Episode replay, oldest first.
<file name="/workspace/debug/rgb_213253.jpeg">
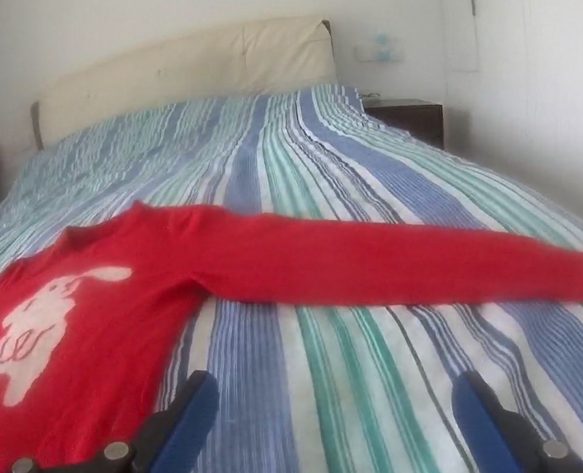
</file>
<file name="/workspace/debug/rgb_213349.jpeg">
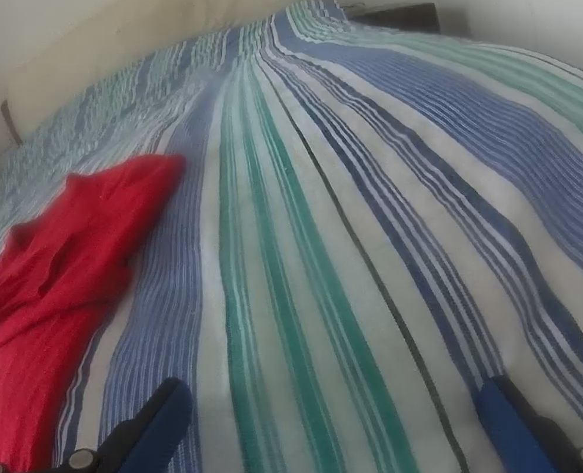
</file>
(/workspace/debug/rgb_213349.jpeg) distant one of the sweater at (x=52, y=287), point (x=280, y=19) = Point (x=280, y=19)
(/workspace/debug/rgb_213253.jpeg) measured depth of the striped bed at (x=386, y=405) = 16.8cm
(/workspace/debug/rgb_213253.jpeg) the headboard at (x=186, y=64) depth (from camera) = 155.2cm
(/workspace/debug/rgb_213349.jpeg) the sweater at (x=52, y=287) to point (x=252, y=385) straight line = 19.8cm
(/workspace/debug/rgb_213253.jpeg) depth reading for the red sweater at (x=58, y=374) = 21.9cm
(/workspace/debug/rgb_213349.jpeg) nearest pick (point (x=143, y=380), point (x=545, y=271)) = Point (x=545, y=271)
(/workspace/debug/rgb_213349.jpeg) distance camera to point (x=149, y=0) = 126.8cm
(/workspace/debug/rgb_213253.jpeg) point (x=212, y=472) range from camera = 14.3cm
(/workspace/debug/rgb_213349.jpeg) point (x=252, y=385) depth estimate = 11.0cm
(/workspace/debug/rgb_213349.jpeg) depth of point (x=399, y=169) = 16.8cm
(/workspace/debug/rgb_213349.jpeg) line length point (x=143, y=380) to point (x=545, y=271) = 15.4cm
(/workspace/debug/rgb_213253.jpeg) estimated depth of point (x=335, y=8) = 162.6cm
